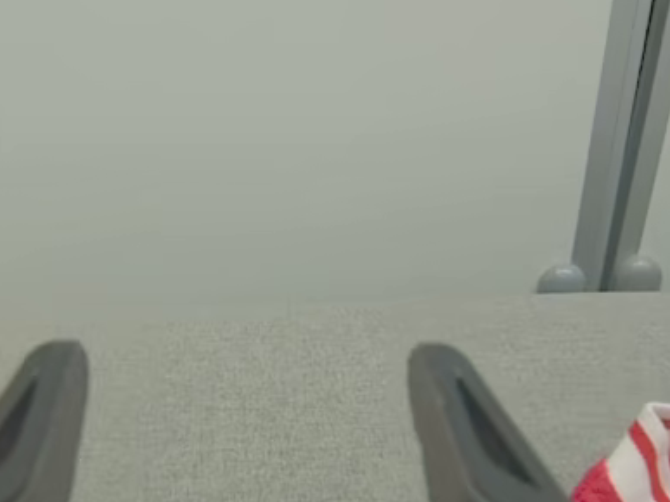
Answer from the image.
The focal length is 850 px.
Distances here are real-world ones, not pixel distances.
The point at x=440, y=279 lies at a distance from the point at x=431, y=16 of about 0.223 meters.
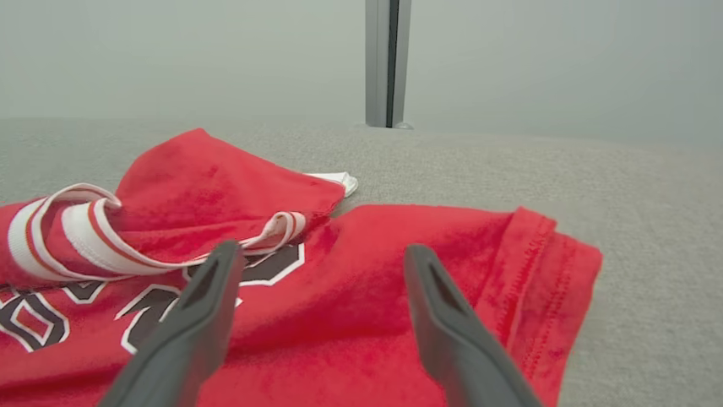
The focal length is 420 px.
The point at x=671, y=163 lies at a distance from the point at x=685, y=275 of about 0.160 meters.
